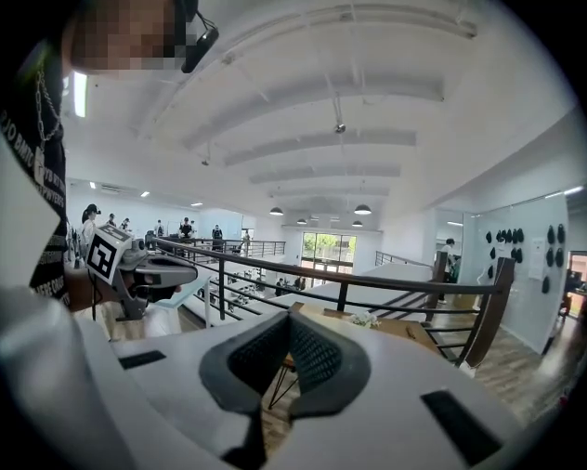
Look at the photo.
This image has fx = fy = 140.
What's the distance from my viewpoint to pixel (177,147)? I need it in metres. 2.92 metres
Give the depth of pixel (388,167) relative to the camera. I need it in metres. 3.70 metres
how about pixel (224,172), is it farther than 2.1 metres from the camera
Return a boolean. true
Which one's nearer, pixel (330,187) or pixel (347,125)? pixel (347,125)
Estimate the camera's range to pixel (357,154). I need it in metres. 3.43 metres
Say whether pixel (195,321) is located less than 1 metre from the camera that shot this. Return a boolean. false
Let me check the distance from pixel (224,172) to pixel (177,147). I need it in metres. 1.86 metres
